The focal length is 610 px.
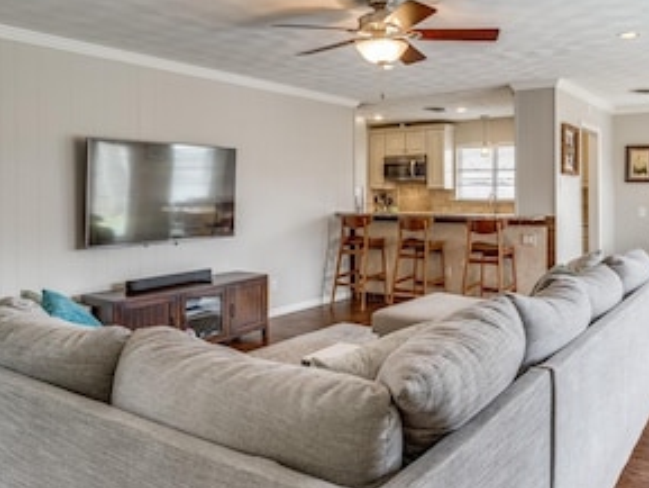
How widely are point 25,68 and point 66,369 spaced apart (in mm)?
3166

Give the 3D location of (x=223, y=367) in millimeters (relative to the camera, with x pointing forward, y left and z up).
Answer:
(1550, 241, -295)

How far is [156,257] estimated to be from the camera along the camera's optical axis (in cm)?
518

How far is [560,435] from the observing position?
6.16 feet

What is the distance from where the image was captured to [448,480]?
4.19ft

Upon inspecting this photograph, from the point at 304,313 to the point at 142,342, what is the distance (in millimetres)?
4718

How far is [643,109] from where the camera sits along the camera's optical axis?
7.39 metres

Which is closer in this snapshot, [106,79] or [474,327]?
[474,327]

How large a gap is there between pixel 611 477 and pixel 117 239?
3640mm

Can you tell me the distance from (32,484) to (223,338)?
3.37 metres

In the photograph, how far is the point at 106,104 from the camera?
4.70 meters

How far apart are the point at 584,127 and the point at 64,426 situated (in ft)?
21.1

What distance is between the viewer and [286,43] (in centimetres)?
434

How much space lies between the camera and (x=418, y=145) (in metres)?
9.22

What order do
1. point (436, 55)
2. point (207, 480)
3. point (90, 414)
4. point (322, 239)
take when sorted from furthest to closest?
point (322, 239), point (436, 55), point (90, 414), point (207, 480)

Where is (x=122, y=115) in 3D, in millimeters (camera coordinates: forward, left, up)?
(4810, 1560, 1024)

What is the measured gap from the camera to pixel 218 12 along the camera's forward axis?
3604 millimetres

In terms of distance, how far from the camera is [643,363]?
3004 mm

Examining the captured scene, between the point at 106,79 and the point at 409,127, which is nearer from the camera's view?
the point at 106,79

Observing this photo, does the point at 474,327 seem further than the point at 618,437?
No

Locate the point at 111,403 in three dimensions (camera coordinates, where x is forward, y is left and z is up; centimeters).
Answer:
(172, 56, -42)

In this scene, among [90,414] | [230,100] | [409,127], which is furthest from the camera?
[409,127]

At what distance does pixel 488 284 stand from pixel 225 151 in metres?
3.09
